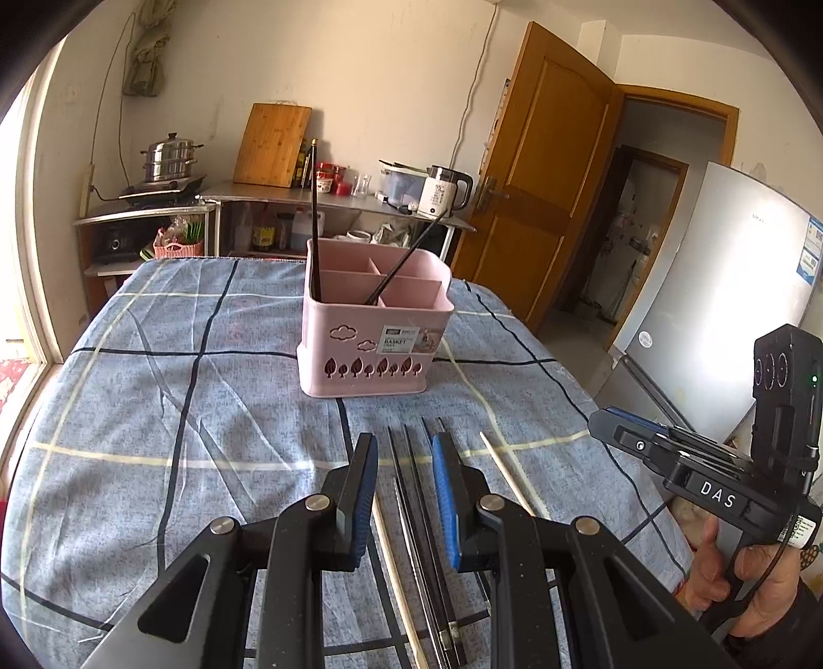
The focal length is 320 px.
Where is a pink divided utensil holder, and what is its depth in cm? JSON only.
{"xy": [355, 349], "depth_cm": 30.8}
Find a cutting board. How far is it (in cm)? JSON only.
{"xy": [275, 128], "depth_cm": 112.1}
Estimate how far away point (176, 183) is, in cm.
85.3
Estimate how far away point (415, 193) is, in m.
1.374
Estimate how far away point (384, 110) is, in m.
1.248
